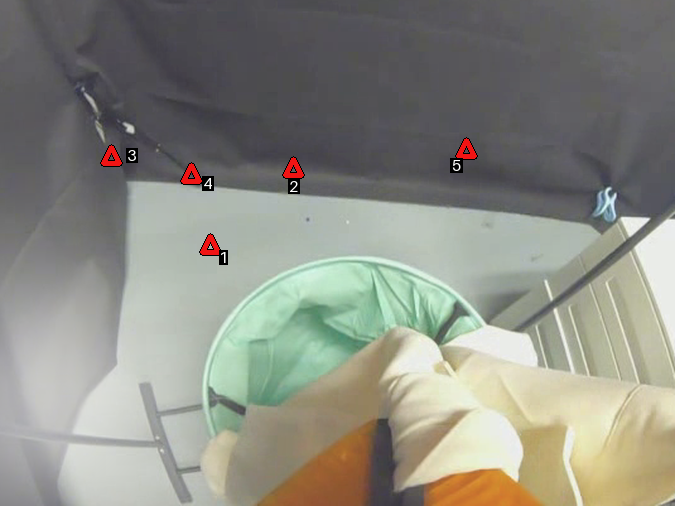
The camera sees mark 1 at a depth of 112.3 cm.
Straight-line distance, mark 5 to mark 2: 49.9 cm.
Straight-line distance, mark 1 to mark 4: 26.0 cm.
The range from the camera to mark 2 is 114.7 cm.
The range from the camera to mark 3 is 98.6 cm.
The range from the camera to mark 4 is 116.0 cm.
